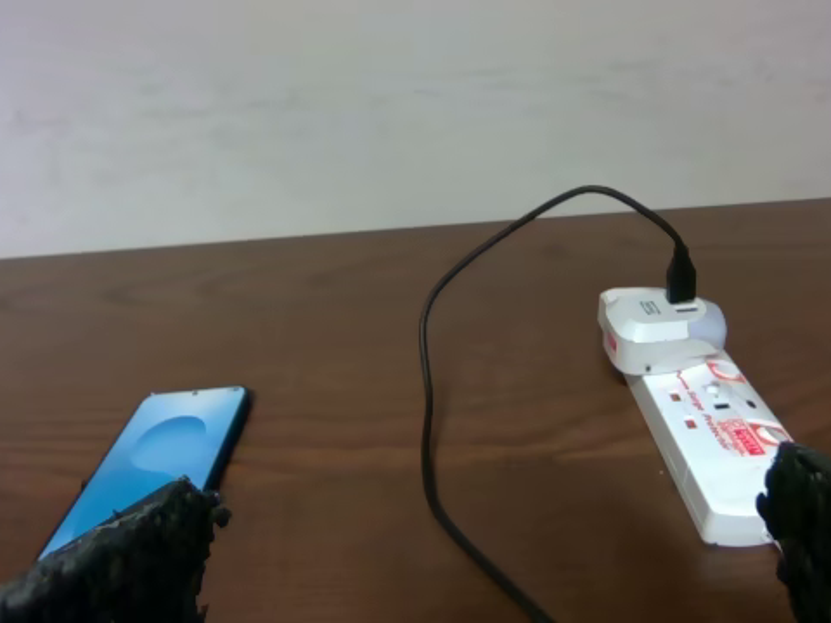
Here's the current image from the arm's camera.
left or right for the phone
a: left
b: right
a
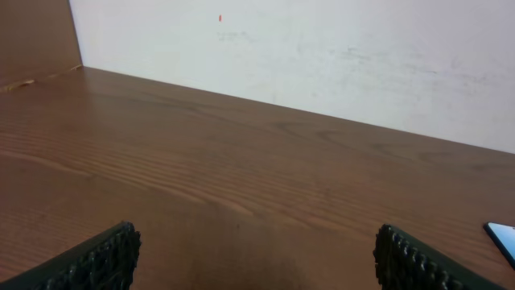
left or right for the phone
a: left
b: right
b
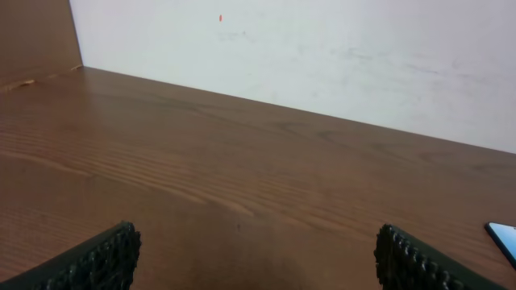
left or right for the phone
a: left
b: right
b
